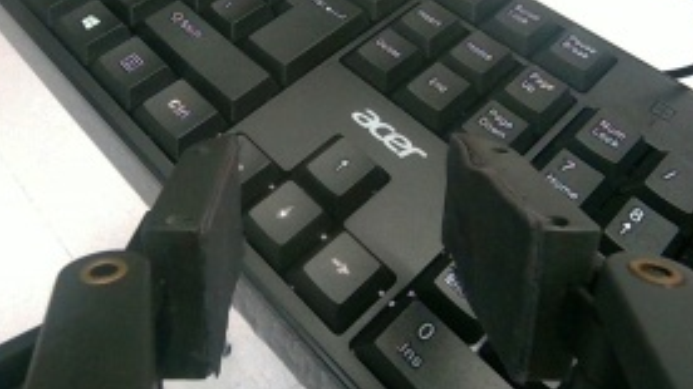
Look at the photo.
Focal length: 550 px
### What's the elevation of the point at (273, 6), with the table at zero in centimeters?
Approximately 2 cm

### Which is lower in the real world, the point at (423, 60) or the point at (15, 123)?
The point at (15, 123)

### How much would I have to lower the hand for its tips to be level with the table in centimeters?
Approximately 4 cm

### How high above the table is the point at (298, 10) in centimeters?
Approximately 2 cm

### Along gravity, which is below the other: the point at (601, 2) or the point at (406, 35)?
The point at (601, 2)

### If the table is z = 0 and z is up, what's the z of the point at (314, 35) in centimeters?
Approximately 2 cm

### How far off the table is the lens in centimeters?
Approximately 14 cm

